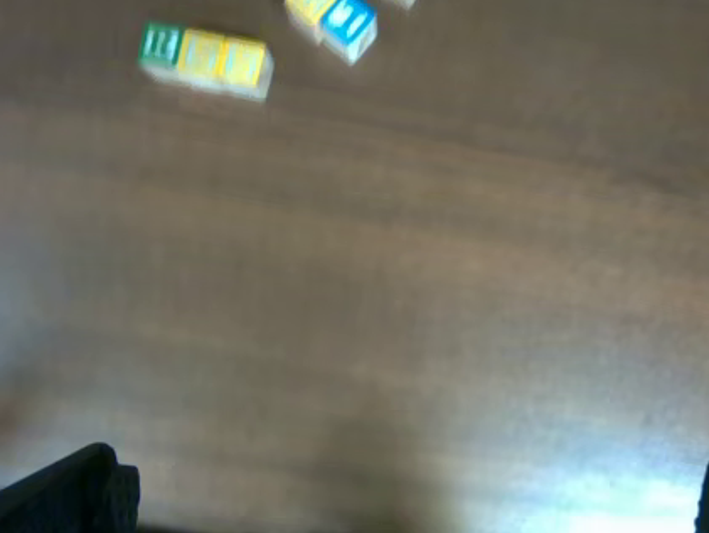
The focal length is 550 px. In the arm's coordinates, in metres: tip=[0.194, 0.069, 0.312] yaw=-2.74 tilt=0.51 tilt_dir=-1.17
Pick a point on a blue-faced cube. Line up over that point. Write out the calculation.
Blue-faced cube: at (351, 26)
Spot straight below the gripper: (390, 358)
Error right in the image: about -0.032 m
Error up in the image: about 0.245 m
Image right, in the arm's axes = (cos(yaw), sin(yaw)) = (cos(-2.74), sin(-2.74)) = (-0.920, -0.391)
Image up, in the arm's axes = (-sin(yaw), cos(yaw)) = (0.391, -0.920)
Move = error right * image right + error up * image up = -0.032 * (-0.920, -0.391) + 0.245 * (0.391, -0.920) = (0.125, -0.213) m
Goal = tip + move = (0.194, 0.069) + (0.125, -0.213) = (0.319, -0.144) m
Distance to move = sqrt(0.125^2 + (-0.213)^2) = 0.247 m
Lined up before the move (within 0.02 m)? 0.247 >= 0.02, so no
